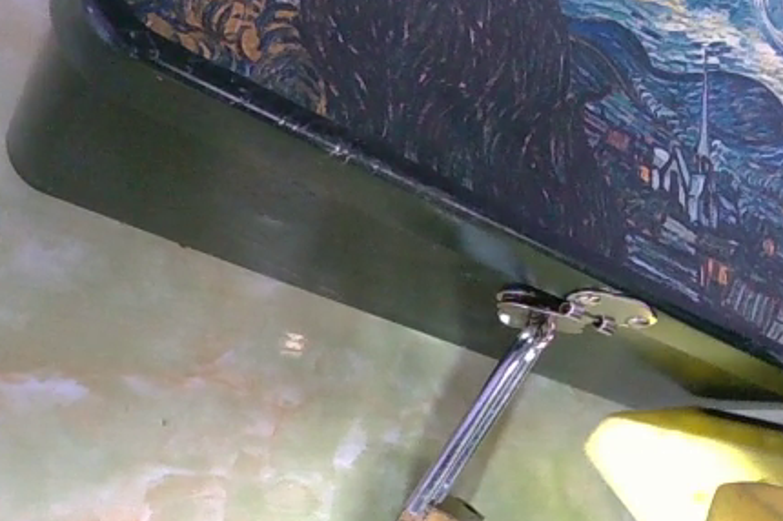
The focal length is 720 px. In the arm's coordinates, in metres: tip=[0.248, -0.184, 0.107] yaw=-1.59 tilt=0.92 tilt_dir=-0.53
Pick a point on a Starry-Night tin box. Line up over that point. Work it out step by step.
Starry-Night tin box: at (403, 62)
Where the gripper would land: (137, 453)
Error right in the picture ≈ 0.014 m
Error up in the picture ≈ 0.066 m
Picture right, in the arm's axes = (cos(yaw), sin(yaw)) = (cos(-1.59), sin(-1.59)) = (-0.019, -1.000)
Picture up, in the arm's axes = (-sin(yaw), cos(yaw)) = (1.000, -0.019)
Move = error right × picture right + error up × picture up = 0.014 × (-0.019, -1.000) + 0.066 × (1.000, -0.019) = (0.066, -0.015) m
New position = tip + move = (0.248, -0.184) + (0.066, -0.015) = (0.314, -0.199) m
Distance to move = √(0.066² + (-0.015)²) = 0.068 m
Lined up before moving (within 0.02 m)? 0.068 ≥ 0.02, so no
